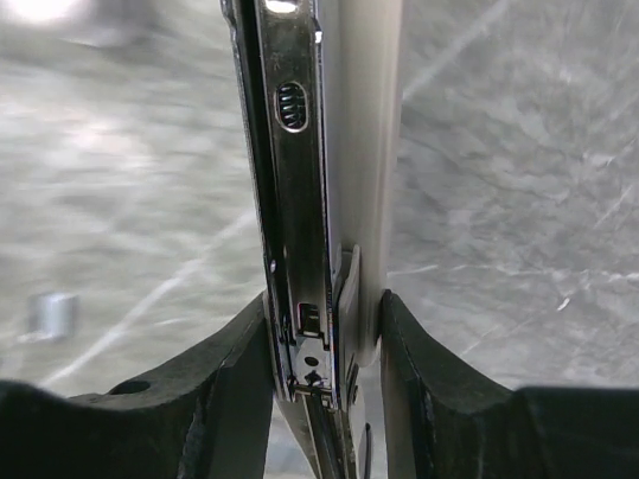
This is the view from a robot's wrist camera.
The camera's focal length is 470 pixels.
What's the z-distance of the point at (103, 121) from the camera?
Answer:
Seen from the camera, the point at (103, 121) lies at a depth of 211 millimeters.
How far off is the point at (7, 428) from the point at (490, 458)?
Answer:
distance from the point at (490, 458) to the point at (7, 428) is roughly 41 millimeters
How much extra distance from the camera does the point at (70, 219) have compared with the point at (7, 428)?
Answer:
How much farther the point at (70, 219) is than the point at (7, 428) from the camera: 190 millimeters.
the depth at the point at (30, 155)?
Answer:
The depth of the point at (30, 155) is 215 millimeters.
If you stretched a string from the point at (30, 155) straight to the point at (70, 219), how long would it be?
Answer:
The point at (30, 155) and the point at (70, 219) sit about 33 millimeters from each other.
